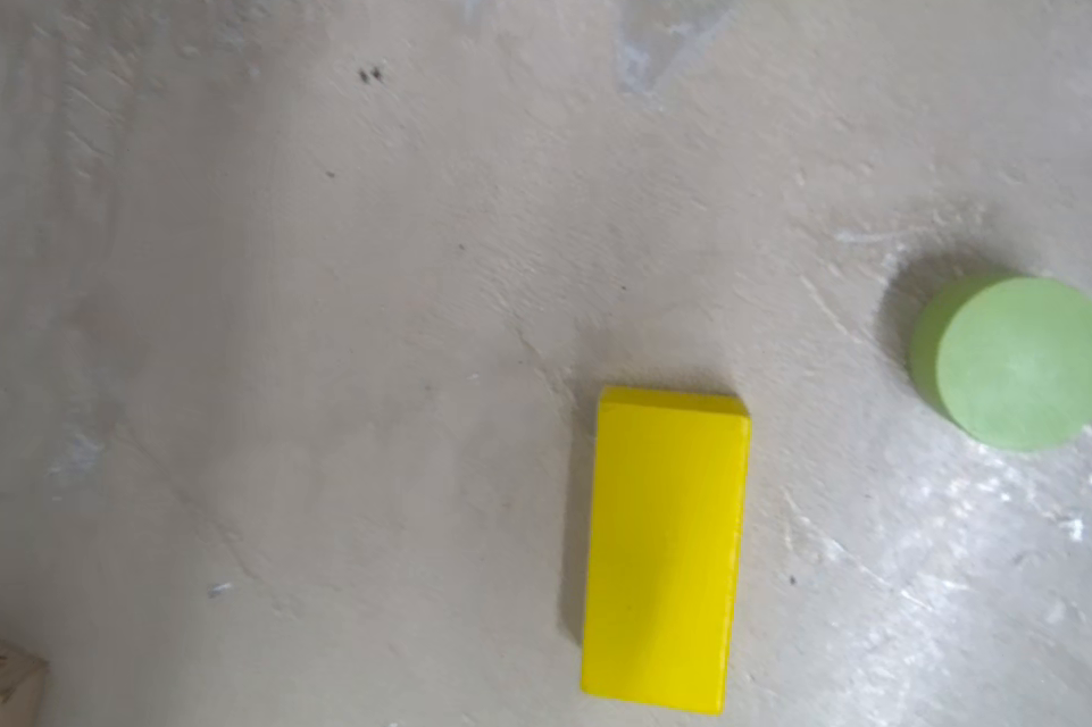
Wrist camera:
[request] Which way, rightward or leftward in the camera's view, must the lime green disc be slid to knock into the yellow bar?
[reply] Leftward.
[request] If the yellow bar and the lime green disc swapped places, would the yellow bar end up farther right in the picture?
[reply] Yes.
